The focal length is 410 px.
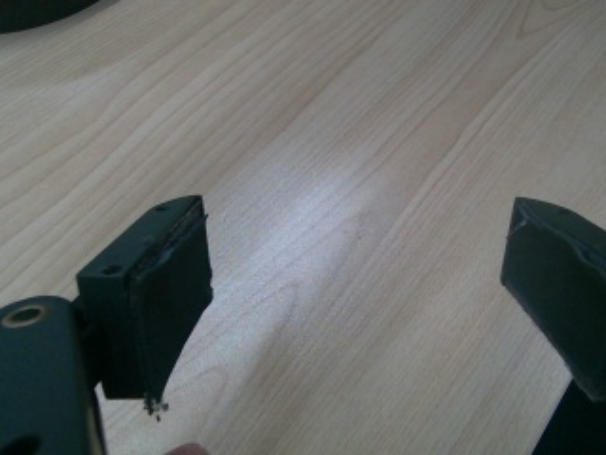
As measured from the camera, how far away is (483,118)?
0.624 ft

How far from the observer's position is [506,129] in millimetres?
187

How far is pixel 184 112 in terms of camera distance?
0.195 metres

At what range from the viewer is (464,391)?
0.471 ft

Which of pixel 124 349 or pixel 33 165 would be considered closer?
pixel 124 349

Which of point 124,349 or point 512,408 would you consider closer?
point 124,349

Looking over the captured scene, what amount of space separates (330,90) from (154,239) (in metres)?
0.141

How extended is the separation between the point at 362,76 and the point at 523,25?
0.098m

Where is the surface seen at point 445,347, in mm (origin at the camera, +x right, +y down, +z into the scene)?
(53, 45, 150)

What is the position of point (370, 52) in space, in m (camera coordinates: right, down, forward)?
(0.035, -0.090, 0.208)

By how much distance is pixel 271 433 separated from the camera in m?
0.141

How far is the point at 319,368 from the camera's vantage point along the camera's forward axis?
0.488 feet

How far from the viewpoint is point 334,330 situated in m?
0.154

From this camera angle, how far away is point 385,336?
15.2cm

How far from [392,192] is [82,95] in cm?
15.2

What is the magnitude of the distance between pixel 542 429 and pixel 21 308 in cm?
15.8

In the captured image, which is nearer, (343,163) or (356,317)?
(356,317)
